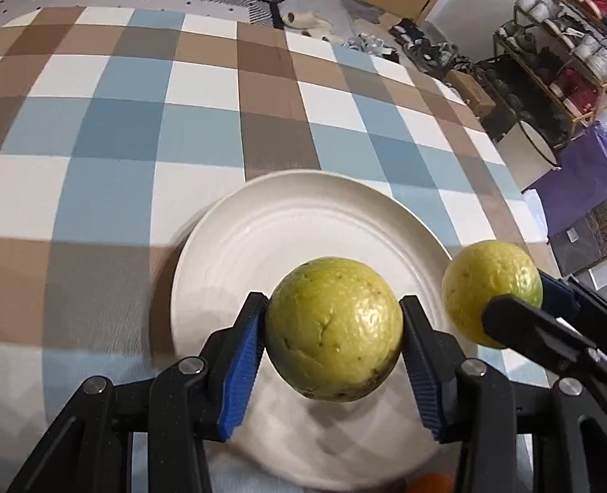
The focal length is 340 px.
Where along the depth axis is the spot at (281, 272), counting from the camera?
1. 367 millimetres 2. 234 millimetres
2.
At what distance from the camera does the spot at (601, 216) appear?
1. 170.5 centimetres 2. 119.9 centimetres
2.
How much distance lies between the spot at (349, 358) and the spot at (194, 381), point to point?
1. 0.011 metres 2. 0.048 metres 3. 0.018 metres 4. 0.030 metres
2.
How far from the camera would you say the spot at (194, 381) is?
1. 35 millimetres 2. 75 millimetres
2.
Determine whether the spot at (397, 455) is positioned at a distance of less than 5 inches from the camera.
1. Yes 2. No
2.
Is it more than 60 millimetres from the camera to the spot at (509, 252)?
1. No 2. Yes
2.
